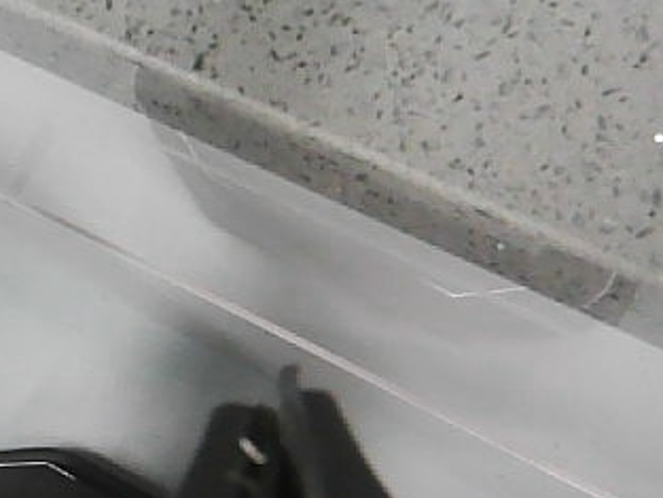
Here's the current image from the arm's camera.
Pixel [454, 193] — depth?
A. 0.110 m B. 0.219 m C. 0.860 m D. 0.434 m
B.
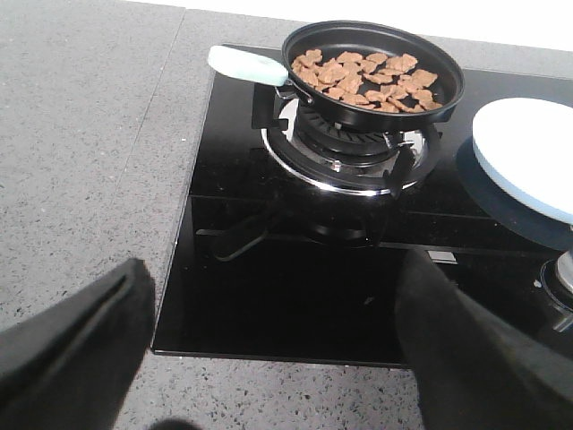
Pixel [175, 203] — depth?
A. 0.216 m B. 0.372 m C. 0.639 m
B.
